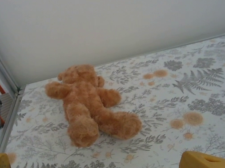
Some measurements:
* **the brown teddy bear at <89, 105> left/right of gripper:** Left
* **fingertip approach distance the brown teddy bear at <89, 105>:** 311 mm
